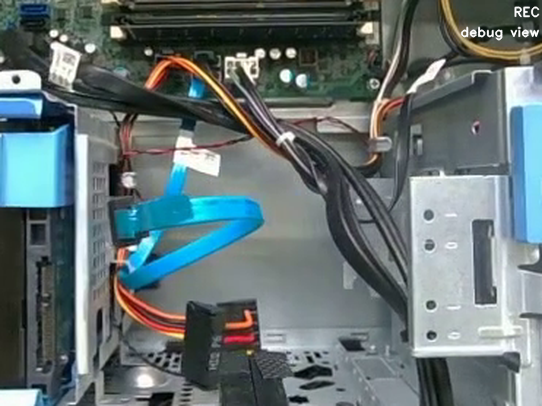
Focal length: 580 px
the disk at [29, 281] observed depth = 201 mm
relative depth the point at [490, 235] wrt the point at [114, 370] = -78 mm
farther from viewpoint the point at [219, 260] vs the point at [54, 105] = the point at [219, 260]
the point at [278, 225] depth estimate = 363 mm
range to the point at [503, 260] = 205 mm
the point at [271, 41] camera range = 331 mm
